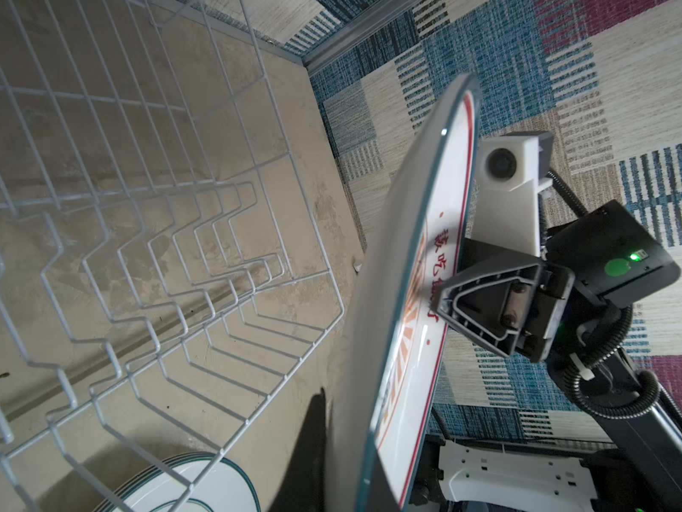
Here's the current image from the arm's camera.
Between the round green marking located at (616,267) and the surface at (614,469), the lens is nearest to the round green marking located at (616,267).
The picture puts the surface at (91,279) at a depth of ten inches.
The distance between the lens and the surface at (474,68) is twenty-two inches.
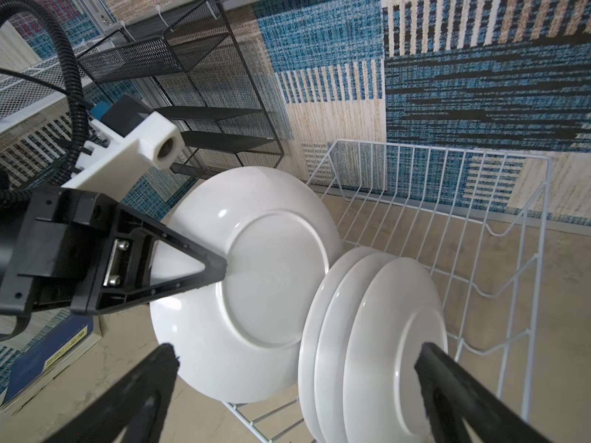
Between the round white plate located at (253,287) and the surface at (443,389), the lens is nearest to the surface at (443,389).
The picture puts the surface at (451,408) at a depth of three inches.
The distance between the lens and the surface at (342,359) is eight inches.
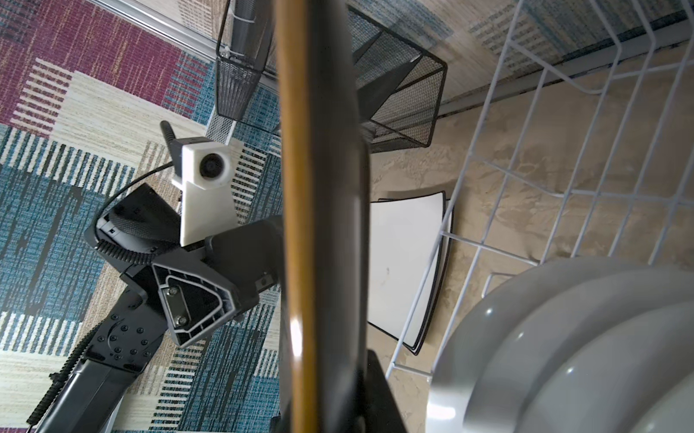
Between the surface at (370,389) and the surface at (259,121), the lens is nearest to the surface at (370,389).
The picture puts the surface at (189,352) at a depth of twenty-eight inches.
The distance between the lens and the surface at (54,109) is twenty-two inches.
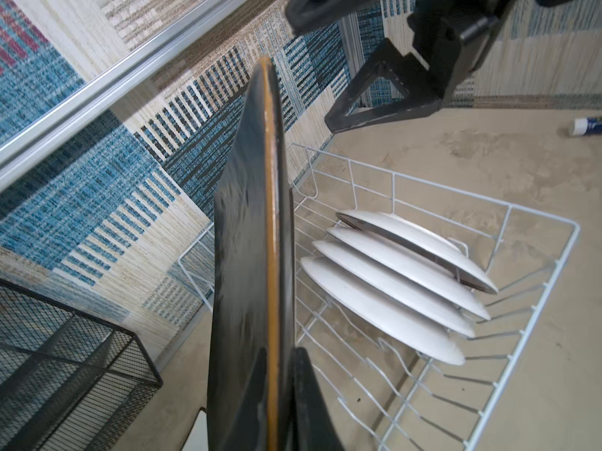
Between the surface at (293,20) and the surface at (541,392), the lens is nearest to the surface at (293,20).
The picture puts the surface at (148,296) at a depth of eighteen inches.
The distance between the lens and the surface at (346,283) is ten inches.
